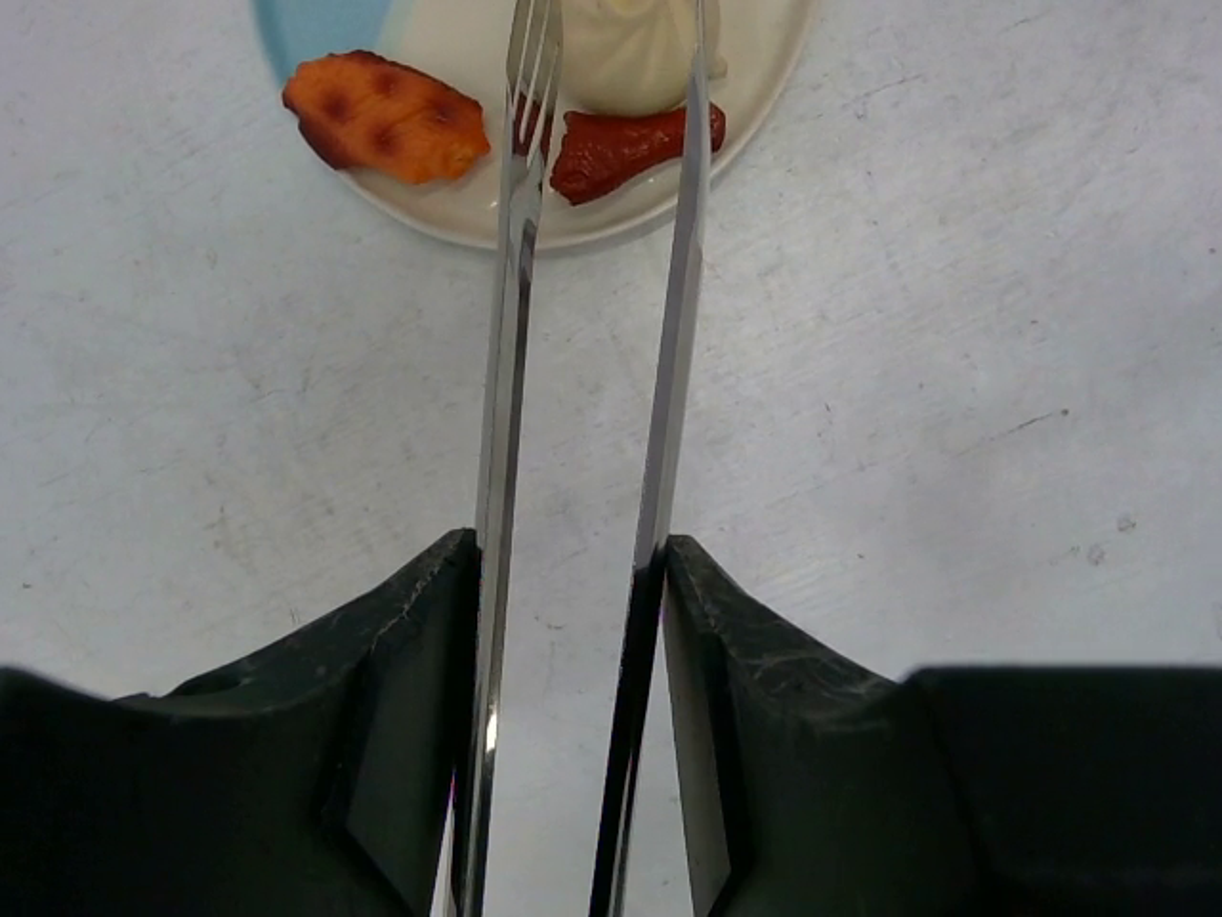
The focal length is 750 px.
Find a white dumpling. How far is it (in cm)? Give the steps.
Position in the image: (631, 48)
Opposite edges: (564, 58), (690, 58)
Apparent size = 690 − 564 = 126 px
Real size ≈ 4.1 cm
Depth = focal length × real size ÷ apparent size = 750 × 4.1 ÷ 126 = 24.4 cm
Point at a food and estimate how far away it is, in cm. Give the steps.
Position in the image: (367, 109)
Opposite edges: (282, 96), (486, 137)
Apparent size = √((486 − 282)² + (137 − 96)²) = 208 px
Real size ≈ 7.6 cm
Depth = focal length × real size ÷ apparent size = 750 × 7.6 ÷ 208 = 27.4 cm
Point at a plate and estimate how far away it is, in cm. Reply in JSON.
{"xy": [451, 39], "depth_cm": 27.6}
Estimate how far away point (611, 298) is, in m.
0.288
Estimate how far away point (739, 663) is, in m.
0.082
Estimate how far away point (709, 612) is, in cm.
10.1
